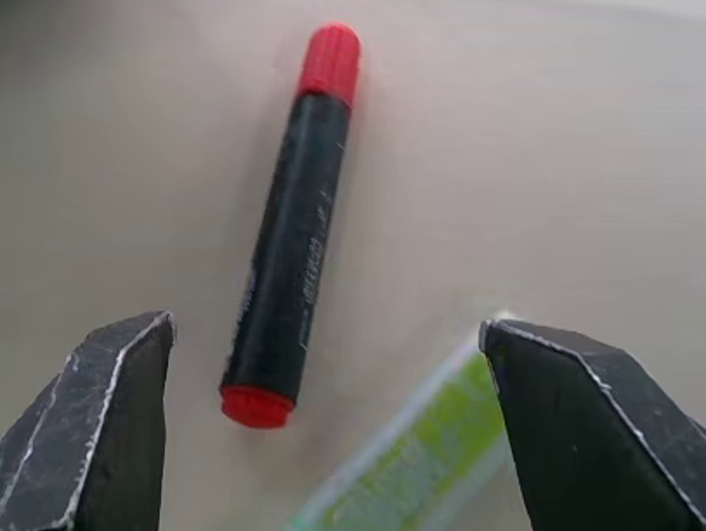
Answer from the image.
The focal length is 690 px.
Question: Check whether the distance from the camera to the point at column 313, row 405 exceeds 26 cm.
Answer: nope

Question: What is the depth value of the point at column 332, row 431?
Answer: ~15.4 cm

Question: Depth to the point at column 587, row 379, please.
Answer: ~7.8 cm

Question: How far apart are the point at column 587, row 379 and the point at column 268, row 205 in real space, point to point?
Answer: ~10.7 cm

